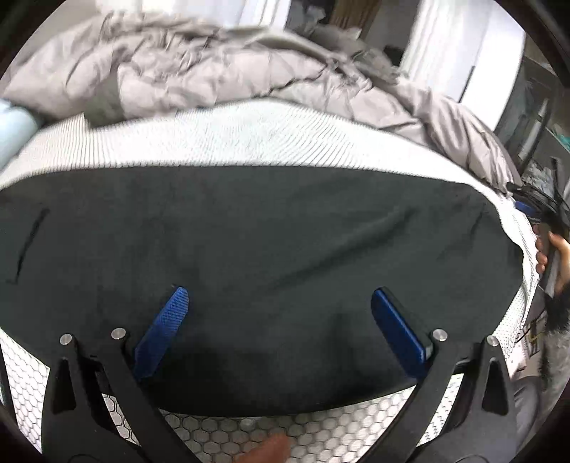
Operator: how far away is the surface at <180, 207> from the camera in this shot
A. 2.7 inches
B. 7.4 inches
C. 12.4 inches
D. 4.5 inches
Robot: B
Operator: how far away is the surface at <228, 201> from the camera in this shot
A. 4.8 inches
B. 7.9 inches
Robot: B
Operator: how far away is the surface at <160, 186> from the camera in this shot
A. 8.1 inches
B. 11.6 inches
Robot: A
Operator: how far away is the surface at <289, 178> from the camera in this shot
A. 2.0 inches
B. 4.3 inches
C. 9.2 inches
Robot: C
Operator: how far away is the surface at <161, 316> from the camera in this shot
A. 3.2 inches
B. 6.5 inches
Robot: A
